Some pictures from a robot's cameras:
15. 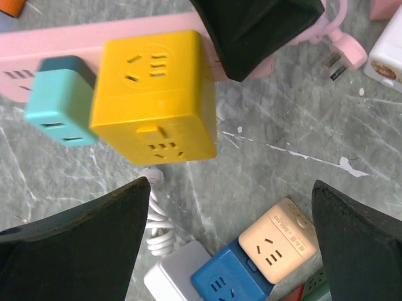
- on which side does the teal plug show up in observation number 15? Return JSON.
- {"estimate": "left"}
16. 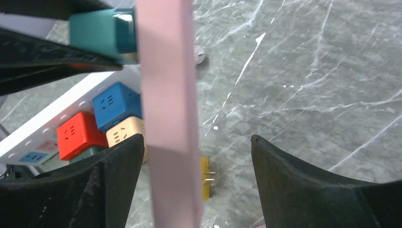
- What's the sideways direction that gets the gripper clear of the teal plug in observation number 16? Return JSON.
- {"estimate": "right"}
